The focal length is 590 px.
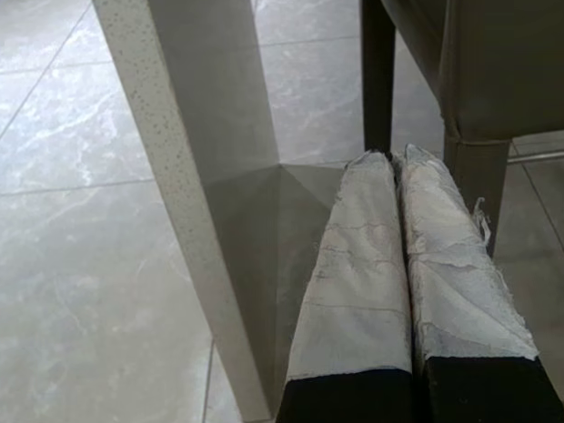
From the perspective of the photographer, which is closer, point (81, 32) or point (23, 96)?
point (23, 96)

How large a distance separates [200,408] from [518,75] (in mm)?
700

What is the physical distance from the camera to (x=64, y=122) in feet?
5.14

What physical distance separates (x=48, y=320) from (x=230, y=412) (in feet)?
1.27

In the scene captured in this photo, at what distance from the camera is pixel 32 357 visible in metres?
1.01

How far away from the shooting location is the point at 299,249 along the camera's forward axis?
1115 mm

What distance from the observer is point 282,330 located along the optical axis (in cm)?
98.3

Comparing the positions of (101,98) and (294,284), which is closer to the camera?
(294,284)

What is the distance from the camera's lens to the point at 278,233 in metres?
1.15

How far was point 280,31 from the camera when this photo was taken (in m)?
1.83

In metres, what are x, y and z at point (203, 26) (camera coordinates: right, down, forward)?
(-0.082, -0.196, 0.636)

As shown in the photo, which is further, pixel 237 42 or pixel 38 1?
pixel 38 1

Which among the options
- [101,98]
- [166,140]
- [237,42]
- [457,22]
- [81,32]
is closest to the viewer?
[457,22]

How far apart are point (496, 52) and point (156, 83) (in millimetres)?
277

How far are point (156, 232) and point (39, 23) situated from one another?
4.126 feet

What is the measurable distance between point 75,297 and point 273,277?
0.36 meters

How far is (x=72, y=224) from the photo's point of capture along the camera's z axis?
4.096 feet

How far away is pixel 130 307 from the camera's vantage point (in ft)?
3.47

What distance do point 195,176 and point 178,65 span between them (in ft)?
0.34

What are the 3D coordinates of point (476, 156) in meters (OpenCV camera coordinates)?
(0.139, -0.040, 0.413)

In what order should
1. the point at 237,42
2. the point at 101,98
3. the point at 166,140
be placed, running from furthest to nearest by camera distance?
the point at 101,98
the point at 237,42
the point at 166,140

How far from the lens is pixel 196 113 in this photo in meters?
0.58

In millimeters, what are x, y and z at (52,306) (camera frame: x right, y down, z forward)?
(-400, 165, 1086)
